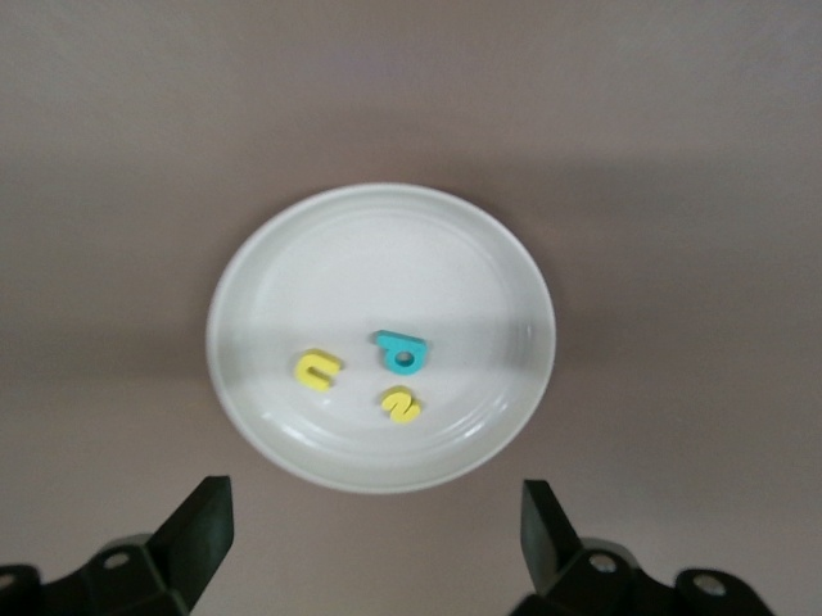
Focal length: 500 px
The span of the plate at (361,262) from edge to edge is 20 cm.
